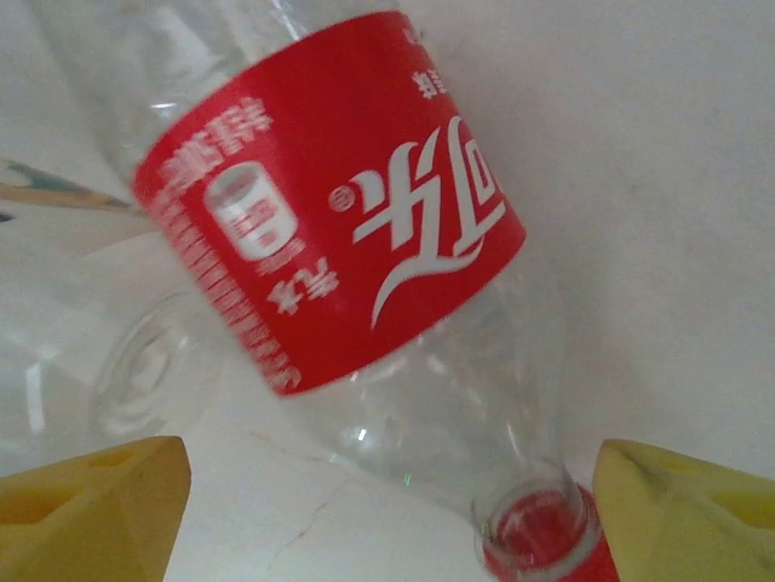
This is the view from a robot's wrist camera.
My fingers vs the red-label bottle at (x=339, y=206): how far apart, left to right? Use a full sentence.
The sideways correction needed to align the end effector with the red-label bottle at (x=339, y=206) is 0.3 in left.
For pointing straight at the red-label bottle at (x=339, y=206), is the needed shift up or down in the camera frame? Use a full sentence.
In the gripper's camera frame, the direction toward the red-label bottle at (x=339, y=206) is up.
